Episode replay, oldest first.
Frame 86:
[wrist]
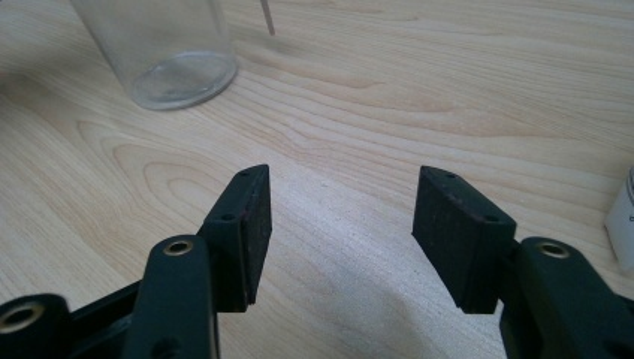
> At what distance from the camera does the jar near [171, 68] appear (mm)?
181 millimeters
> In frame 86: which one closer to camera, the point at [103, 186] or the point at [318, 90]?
the point at [103, 186]
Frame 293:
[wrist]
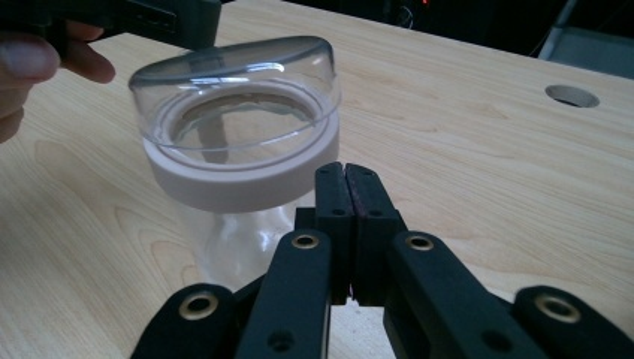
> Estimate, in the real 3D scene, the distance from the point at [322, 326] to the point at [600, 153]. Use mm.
321 millimeters
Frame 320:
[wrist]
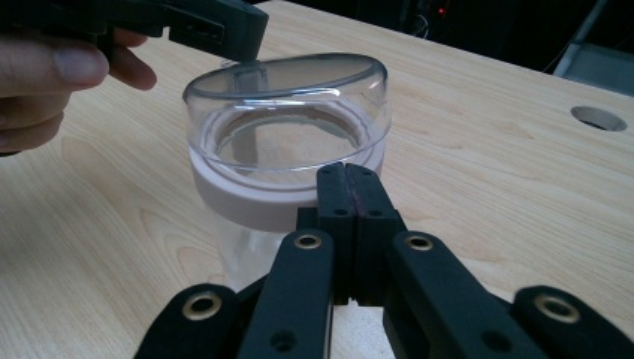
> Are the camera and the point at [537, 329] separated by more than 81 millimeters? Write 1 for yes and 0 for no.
0
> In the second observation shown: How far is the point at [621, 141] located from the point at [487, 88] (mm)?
123 millimeters
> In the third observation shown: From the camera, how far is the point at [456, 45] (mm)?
1531 millimeters
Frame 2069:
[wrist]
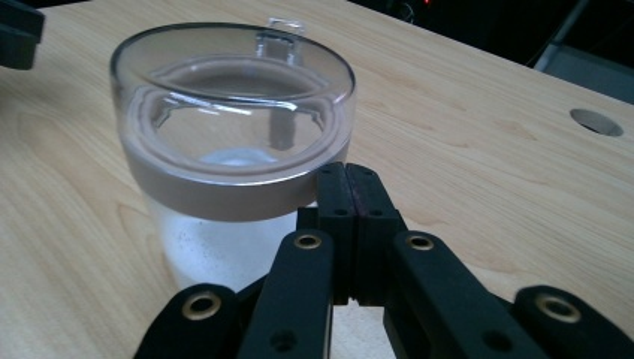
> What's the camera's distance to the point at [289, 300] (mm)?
56 millimeters
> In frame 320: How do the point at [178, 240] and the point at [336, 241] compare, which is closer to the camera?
the point at [336, 241]
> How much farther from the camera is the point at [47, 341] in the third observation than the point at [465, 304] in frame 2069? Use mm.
102 millimeters
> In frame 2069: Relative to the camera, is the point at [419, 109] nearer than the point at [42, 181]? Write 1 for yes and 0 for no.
0
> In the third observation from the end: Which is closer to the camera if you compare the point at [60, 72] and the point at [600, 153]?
the point at [600, 153]
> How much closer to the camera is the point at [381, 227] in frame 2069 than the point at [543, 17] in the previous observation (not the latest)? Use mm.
1269 millimeters
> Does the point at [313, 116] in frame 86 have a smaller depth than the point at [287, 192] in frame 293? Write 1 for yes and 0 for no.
0
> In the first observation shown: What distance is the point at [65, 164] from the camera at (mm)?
184 millimeters
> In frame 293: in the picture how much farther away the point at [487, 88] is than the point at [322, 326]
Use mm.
298 millimeters
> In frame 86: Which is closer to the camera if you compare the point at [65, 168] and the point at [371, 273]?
the point at [371, 273]
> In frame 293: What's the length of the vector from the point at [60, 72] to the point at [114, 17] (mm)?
328 millimeters
